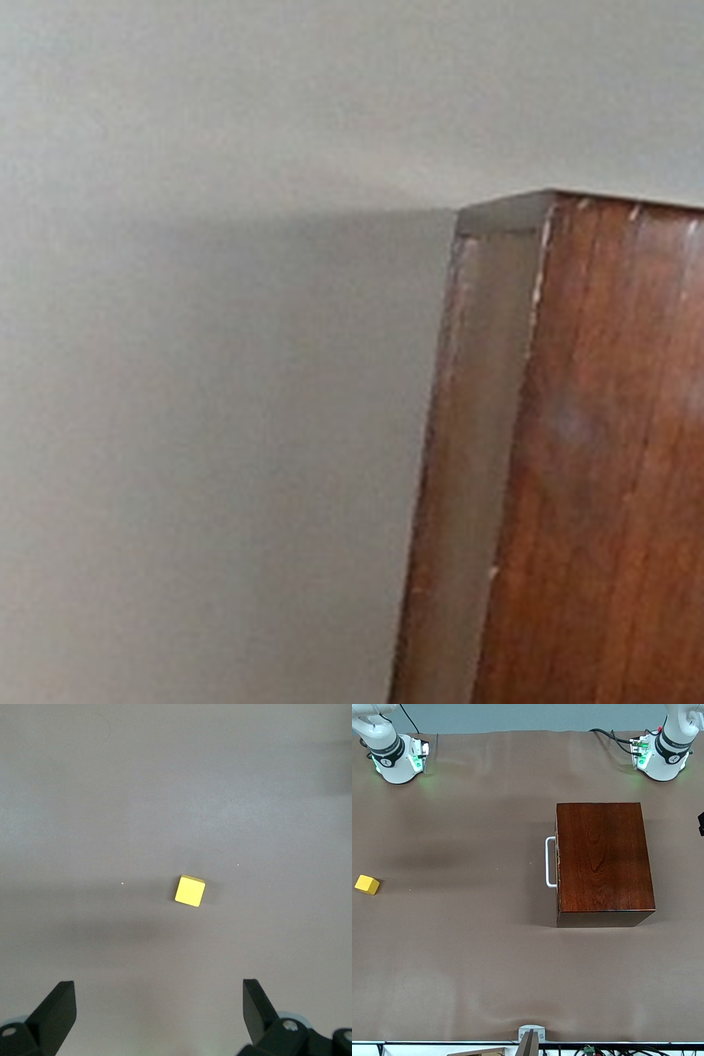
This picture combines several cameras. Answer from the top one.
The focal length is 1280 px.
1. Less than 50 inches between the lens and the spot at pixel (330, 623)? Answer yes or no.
Yes
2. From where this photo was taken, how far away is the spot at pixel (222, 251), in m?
0.587 meters
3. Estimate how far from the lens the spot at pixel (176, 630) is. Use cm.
60.0 centimeters
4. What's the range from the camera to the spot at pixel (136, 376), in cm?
58.9 centimeters
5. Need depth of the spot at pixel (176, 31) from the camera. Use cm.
57.9 centimeters
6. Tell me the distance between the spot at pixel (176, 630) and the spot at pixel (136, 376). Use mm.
123 millimeters
